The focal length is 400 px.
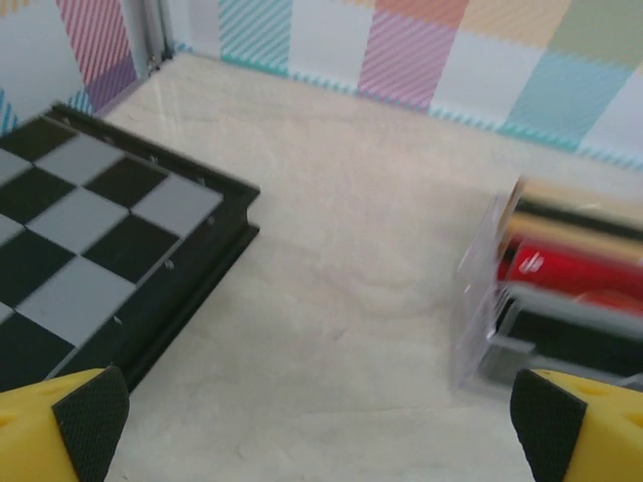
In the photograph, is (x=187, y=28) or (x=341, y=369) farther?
(x=187, y=28)

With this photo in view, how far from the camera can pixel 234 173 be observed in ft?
1.101

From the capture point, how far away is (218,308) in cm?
25.2

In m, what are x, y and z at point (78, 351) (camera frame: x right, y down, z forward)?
(-0.112, 0.052, 0.185)

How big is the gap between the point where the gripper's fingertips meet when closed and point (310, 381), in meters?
0.145

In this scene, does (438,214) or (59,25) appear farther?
(59,25)

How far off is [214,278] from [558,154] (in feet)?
1.234

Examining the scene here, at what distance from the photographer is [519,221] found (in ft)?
0.808

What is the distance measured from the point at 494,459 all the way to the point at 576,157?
33.8 centimetres

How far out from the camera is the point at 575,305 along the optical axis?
21.1 cm

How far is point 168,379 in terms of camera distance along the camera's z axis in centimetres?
22.1

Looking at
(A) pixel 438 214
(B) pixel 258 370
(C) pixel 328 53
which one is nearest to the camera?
(B) pixel 258 370

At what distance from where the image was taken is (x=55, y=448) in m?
0.070

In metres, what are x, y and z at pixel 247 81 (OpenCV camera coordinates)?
(-0.075, -0.176, 0.431)

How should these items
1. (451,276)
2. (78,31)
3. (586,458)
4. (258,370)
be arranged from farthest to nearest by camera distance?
(78,31), (451,276), (258,370), (586,458)

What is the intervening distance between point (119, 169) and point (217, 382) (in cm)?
15.5

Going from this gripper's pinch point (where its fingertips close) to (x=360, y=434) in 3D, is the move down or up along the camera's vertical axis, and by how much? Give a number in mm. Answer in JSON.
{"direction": "down", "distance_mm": 70}

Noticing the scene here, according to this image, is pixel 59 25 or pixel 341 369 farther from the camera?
pixel 59 25

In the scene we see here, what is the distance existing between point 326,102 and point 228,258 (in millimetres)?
233

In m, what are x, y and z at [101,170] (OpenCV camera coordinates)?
(-0.142, -0.048, 0.261)

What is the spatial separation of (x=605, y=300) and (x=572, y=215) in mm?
54

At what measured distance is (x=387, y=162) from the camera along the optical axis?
1.214ft

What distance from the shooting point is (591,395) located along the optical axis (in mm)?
74

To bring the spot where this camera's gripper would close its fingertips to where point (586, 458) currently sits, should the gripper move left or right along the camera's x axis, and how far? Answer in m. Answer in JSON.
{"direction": "right", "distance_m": 0.047}

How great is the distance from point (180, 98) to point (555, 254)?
0.357m

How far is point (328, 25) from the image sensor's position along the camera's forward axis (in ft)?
1.386

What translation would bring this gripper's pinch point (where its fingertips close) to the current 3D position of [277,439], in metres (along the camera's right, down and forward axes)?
(-0.021, 0.070, 0.116)
